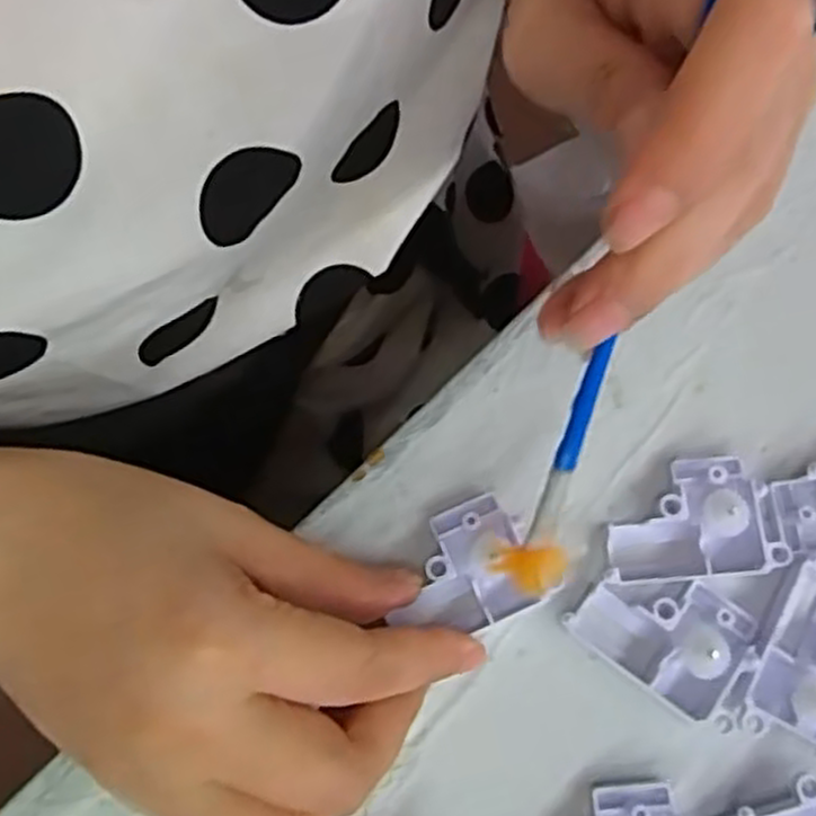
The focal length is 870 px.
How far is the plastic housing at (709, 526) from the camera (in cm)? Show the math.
Edges: (606, 545), (780, 531)
True span ≈ 5.2 cm
Apparent span = sqrt((780 - 606)^2 + (545 - 531)^2) = 175 px
Depth = focal length * true span / apparent span = 870 * 5.2 / 175 = 25.9 cm
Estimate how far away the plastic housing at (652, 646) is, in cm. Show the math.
Edges: (596, 584), (736, 683)
True span ≈ 4.9 cm
Apparent span = sqrt((736 - 596)^2 + (683 - 584)^2) = 171 px
Depth = focal length * true span / apparent span = 870 * 4.9 / 171 = 24.9 cm
